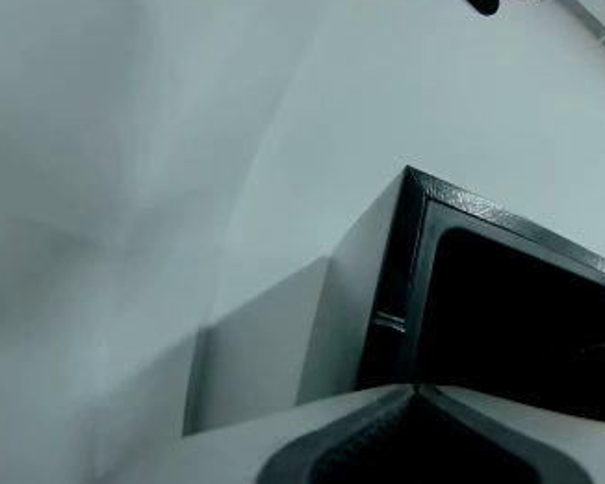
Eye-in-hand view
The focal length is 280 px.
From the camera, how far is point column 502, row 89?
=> About 612 mm.
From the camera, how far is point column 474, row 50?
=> About 617 mm.
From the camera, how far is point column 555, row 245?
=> About 186 mm.
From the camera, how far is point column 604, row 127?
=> About 671 mm.
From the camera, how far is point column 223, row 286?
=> About 461 mm.
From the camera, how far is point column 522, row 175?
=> About 582 mm.
